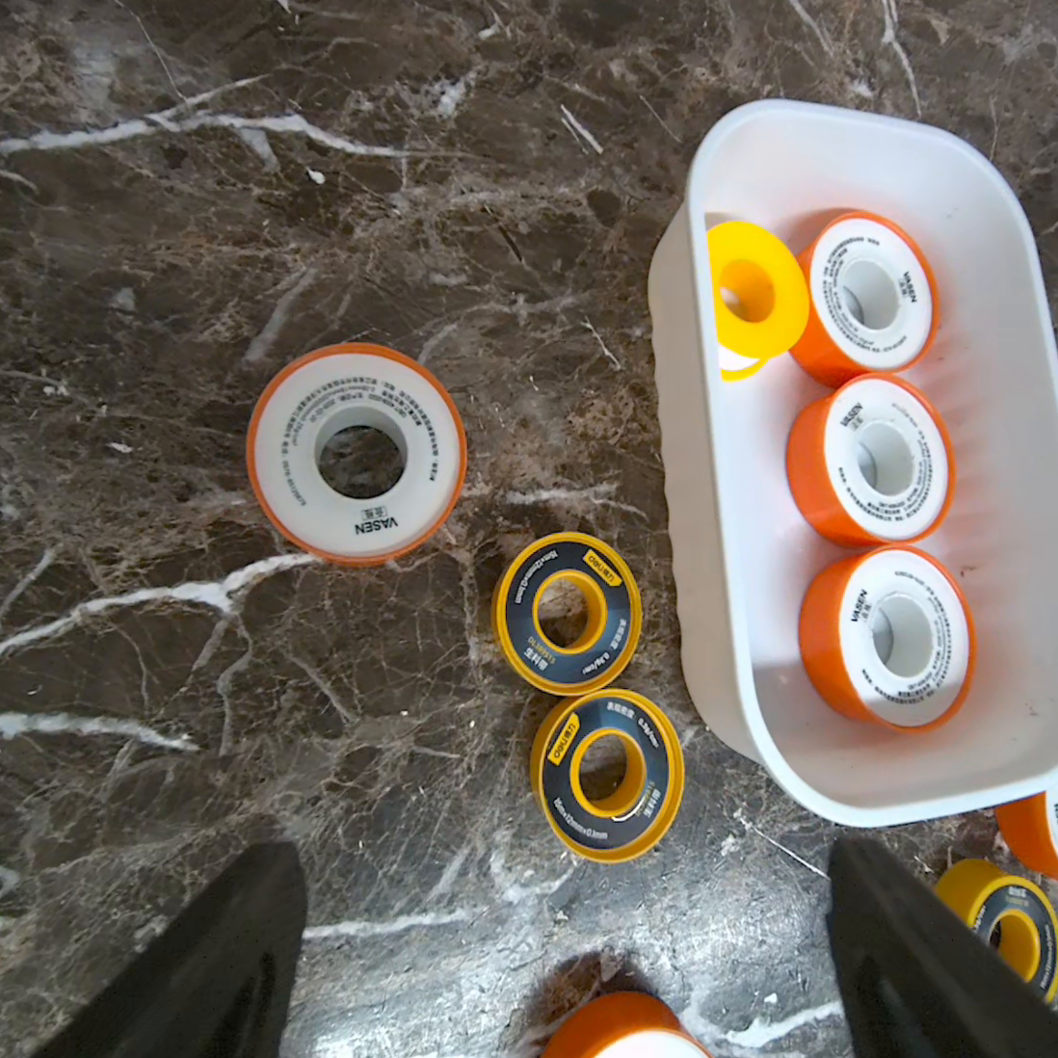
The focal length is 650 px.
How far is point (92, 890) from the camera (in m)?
0.20
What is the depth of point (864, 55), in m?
0.35
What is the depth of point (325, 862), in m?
0.22
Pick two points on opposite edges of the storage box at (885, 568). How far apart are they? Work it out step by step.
Physical span ≈ 24.5 cm
Edge pixels: (839, 109), (911, 821)
Span in the image = √((911 − 839)² + (821 − 109)²) = 716 px
